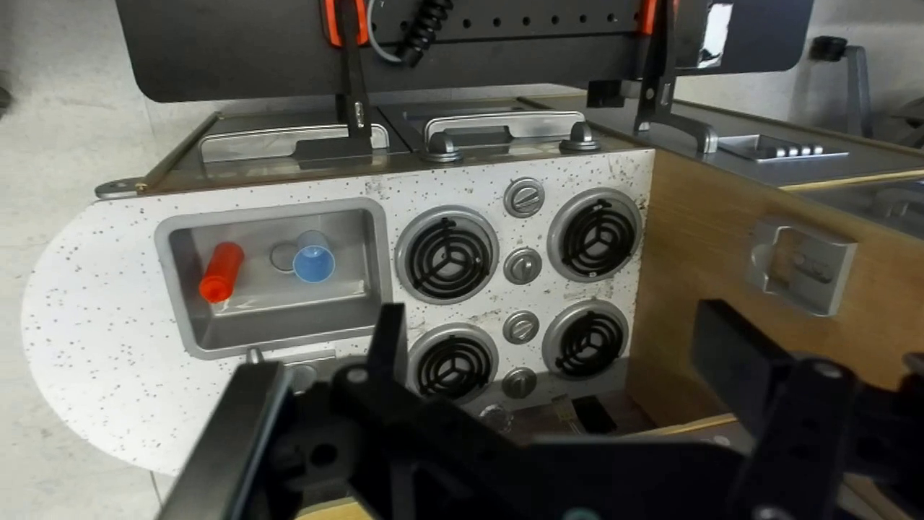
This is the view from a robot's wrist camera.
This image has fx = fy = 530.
**Question:** Would you mind estimating how wide the blue cup is, in m? Just the number.
**Answer:** 0.04

**Question:** Depth reading at the blue cup, in m? Just the number.
**Answer:** 0.62

